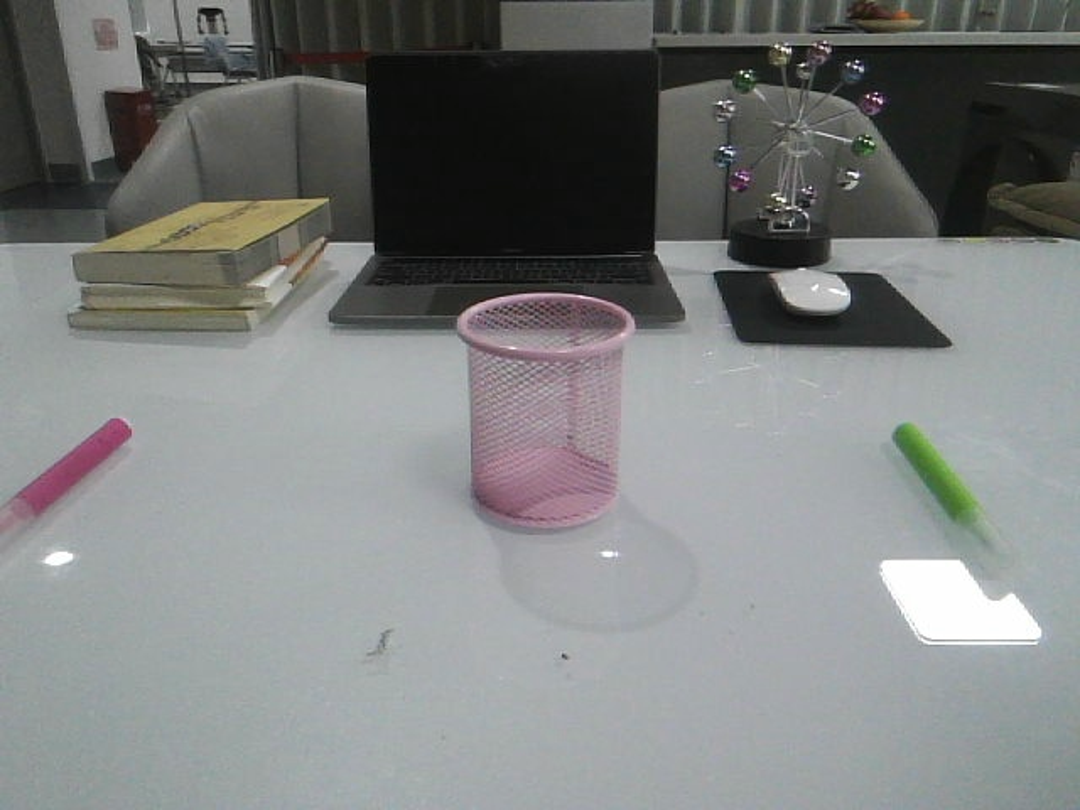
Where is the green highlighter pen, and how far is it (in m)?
(957, 496), 0.415 m
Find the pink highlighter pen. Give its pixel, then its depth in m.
(118, 431), 0.497 m
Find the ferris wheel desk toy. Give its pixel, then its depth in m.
(793, 120), 0.856 m
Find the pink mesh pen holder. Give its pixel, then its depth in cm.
(547, 370), 38.5 cm
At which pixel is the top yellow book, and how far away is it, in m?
(220, 247), 0.696 m
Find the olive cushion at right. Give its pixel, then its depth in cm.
(1055, 205), 154.8 cm
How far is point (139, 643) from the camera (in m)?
0.348
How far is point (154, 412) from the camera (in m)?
0.558
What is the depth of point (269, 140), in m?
1.230
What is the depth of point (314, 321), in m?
0.726
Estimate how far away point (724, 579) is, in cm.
38.7
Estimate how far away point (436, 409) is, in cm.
56.2
